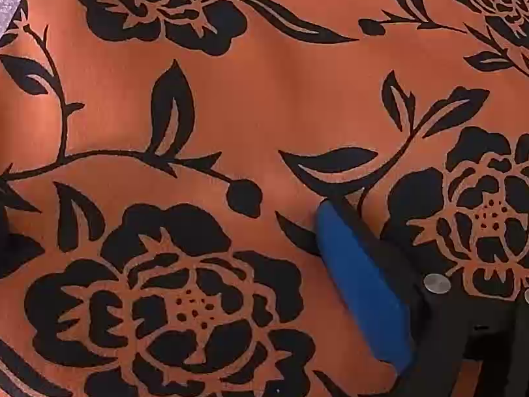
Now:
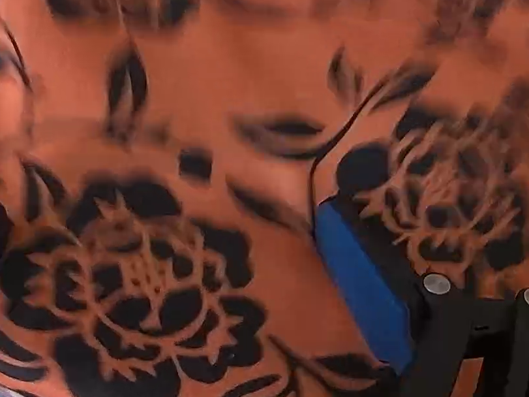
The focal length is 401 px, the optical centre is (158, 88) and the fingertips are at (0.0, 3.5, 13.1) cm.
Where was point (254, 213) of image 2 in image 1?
[304, 245]
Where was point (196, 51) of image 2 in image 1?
[243, 73]
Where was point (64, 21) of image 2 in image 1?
[102, 34]
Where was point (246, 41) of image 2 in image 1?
[293, 63]
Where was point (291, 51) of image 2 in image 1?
[340, 75]
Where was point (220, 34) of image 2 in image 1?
[266, 56]
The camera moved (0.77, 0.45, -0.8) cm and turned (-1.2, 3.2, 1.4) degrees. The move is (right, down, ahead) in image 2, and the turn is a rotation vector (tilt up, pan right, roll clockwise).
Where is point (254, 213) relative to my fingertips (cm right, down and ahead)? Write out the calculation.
Same point in image 1: (304, 245)
Lens distortion: too large to triangulate
Estimated depth ≈ 11.2 cm
Right of the camera ≈ 2.8 cm
Down from the camera ≈ 3.7 cm
From the fingertips = (right, down, depth) − fingertips = (2.8, 3.7, 11.2) − (0.0, 3.5, 13.1) = (2.8, 0.2, -1.9) cm
Between the fingers? maybe
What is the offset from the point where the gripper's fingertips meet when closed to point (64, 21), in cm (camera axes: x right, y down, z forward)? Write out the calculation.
Same point in image 1: (102, 34)
Lens distortion: too large to triangulate
Estimated depth ≈ 14.6 cm
Right of the camera = (x − centre x) × depth ÷ focal length = (64 − 158) × 14.6 ÷ 401 = -3.4 cm
Down from the camera = (y − centre y) × depth ÷ focal length = (21 − 88) × 14.6 ÷ 401 = -2.4 cm
From the fingertips = (right, down, depth) − fingertips = (-3.4, -2.4, 14.6) − (0.0, 3.5, 13.1) = (-3.4, -5.9, 1.5) cm
Between the fingers? no
